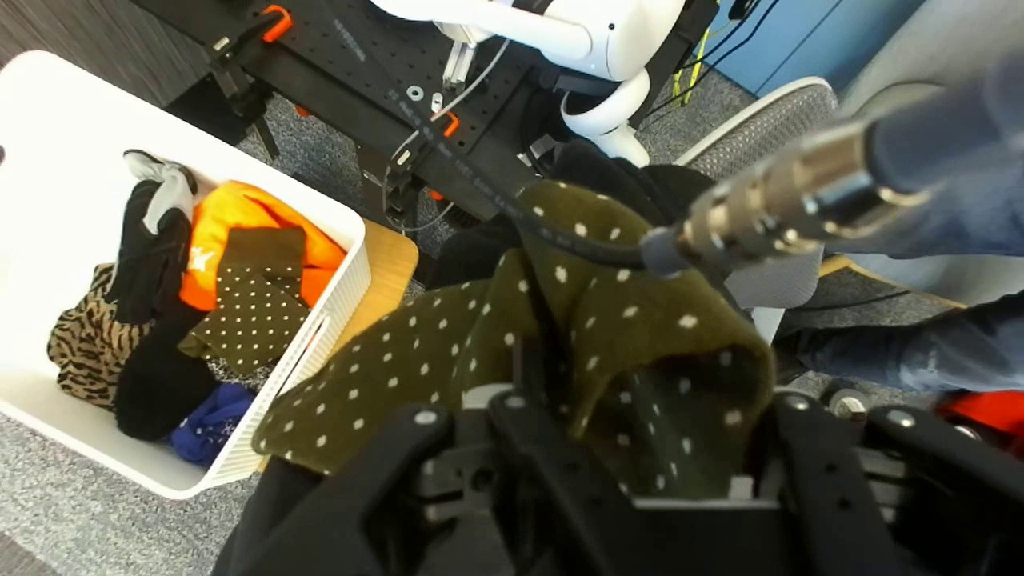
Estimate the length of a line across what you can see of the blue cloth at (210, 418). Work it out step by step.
Actual span ~ 8.7 cm
Opposite edges: (184, 458), (233, 384)
Span in the image = sqrt((233 - 184)**2 + (458 - 384)**2) = 89 px
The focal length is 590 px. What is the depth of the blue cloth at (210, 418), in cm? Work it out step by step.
Distance from the camera = focal length * actual span / span in the image = 590 * 8.7 / 89 = 57.7 cm
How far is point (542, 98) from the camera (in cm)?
71.4
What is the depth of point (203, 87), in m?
1.28
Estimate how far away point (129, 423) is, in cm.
58.5
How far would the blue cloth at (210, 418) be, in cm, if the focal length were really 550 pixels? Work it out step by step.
Distance from the camera = focal length * actual span / span in the image = 550 * 8.7 / 89 = 53.8 cm
